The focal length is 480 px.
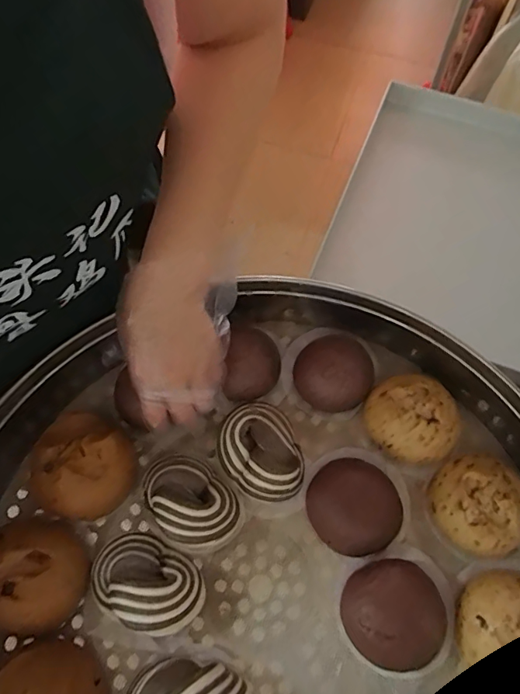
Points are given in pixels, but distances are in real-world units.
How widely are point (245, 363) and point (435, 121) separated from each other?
439mm

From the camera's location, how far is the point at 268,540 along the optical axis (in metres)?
0.426

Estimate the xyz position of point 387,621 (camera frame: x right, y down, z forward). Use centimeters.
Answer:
(9.5, 20.3, 35.5)

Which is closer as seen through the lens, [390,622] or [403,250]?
[390,622]

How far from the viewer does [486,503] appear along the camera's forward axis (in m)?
0.380

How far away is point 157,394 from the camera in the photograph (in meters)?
0.395

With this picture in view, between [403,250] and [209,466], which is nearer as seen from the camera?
[209,466]

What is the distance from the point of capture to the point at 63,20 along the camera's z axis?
19.8cm

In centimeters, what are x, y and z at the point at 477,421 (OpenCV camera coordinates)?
(20.6, 7.1, 45.4)

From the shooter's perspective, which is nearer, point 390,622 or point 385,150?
point 390,622

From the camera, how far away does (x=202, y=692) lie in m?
0.352

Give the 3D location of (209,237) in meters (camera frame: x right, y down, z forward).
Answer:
(-0.040, -0.087, 0.381)

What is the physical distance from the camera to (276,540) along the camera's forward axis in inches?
16.75

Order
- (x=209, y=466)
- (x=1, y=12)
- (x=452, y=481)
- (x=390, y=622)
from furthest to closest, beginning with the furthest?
(x=209, y=466)
(x=452, y=481)
(x=390, y=622)
(x=1, y=12)

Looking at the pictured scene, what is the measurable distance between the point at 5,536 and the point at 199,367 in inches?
8.15

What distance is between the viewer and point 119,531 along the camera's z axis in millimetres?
434

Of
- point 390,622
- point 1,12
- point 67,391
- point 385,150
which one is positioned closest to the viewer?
point 1,12

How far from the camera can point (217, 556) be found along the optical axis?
0.425m

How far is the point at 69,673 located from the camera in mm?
348

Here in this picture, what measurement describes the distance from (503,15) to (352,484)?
3.240 feet

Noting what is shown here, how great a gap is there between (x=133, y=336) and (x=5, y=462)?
0.201 metres

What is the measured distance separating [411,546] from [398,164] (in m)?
0.500

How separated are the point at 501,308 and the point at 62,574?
580mm
